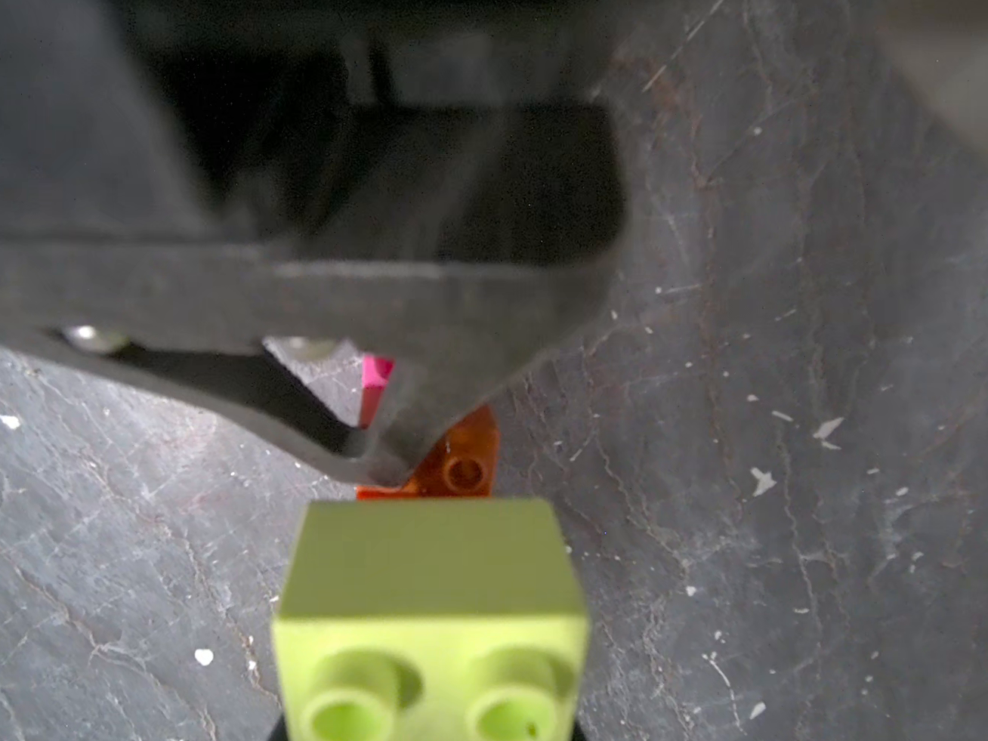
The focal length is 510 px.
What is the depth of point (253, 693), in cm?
19.3
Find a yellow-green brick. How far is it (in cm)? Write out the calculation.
Location: (430, 627)
Opposite edges: (279, 670), (581, 670)
Apparent size = 581 - 279 = 302 px
True size ≈ 3.5 cm
Distance from the camera = focal length × true size / apparent size = 510 × 3.5 / 302 = 5.9 cm
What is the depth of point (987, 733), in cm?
23.0
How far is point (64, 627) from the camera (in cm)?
17.5
